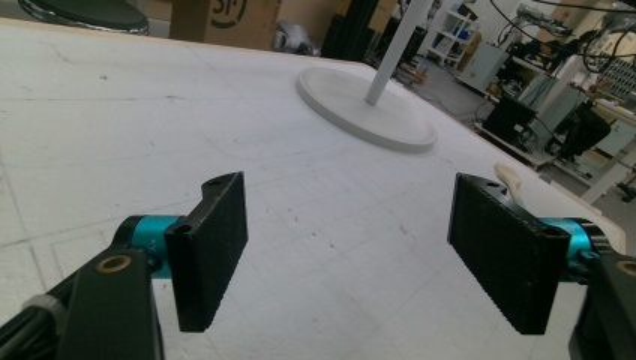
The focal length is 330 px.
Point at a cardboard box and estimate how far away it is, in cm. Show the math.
Location: (230, 23)
Edge pixels: (171, 24), (275, 24)
Span in the image = 275 - 171 = 104 px
Actual span ≈ 57.0 cm
Distance = focal length * actual span / span in the image = 330 * 57.0 / 104 = 180.9 cm
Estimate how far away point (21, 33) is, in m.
0.28
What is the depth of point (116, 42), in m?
0.34
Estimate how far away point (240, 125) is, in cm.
29.8
